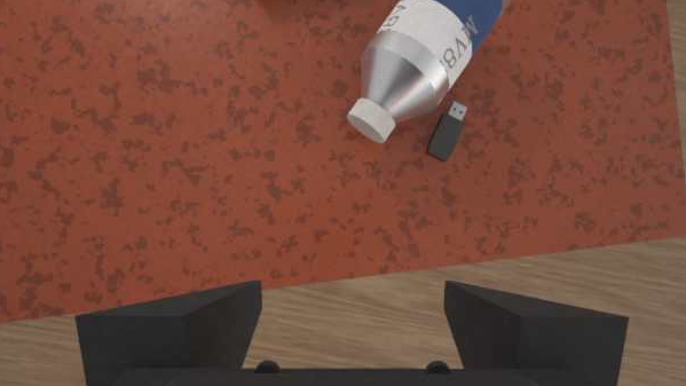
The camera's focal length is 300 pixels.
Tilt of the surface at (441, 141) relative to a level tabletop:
0°
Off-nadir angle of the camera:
3°
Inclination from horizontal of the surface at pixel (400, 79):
35°
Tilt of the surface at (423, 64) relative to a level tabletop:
13°
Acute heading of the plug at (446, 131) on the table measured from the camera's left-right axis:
65°
